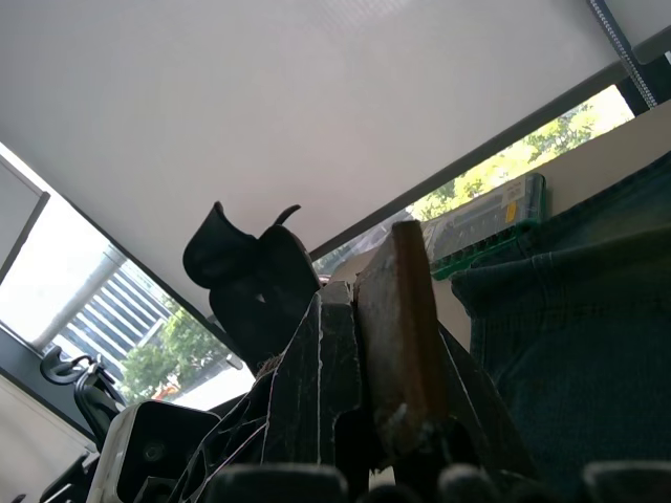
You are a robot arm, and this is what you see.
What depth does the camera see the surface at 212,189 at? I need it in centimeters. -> 114.6 centimeters
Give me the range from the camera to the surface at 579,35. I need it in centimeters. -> 59.4 centimeters
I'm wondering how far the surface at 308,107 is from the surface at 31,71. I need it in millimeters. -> 892 millimeters
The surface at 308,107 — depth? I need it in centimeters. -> 89.2 centimeters
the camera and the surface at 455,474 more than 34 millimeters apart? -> Yes
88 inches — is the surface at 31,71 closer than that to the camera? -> Yes
